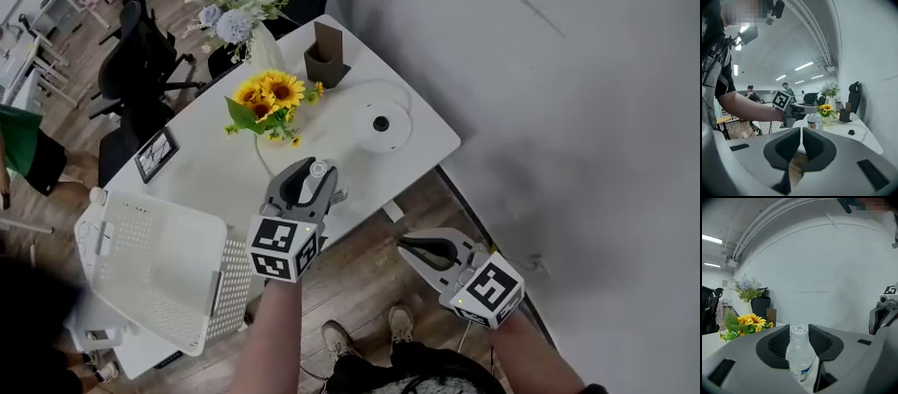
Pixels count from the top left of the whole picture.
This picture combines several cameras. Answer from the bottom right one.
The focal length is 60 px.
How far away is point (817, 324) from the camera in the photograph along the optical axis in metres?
0.566

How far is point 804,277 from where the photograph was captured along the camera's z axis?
0.642 meters

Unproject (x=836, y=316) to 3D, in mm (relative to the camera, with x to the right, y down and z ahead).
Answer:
(360, 205, 497)

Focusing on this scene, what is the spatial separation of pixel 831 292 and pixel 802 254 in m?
0.586

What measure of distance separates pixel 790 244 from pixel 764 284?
806mm

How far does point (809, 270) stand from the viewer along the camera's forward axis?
61.9 centimetres

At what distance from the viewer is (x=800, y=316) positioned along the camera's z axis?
65.3 centimetres

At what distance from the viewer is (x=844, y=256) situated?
46.5 cm

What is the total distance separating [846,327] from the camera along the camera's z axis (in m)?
0.446

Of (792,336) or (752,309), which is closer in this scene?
(792,336)

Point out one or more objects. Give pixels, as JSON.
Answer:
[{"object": "clear water bottle", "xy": [800, 355]}]

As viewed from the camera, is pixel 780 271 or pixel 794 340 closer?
pixel 794 340

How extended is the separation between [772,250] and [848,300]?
1465mm

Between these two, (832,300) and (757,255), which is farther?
(757,255)

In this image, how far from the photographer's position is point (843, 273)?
476 millimetres

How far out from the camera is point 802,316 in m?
0.640

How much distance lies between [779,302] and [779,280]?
1.075 ft

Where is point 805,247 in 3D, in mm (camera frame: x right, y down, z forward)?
(76, -658, 643)
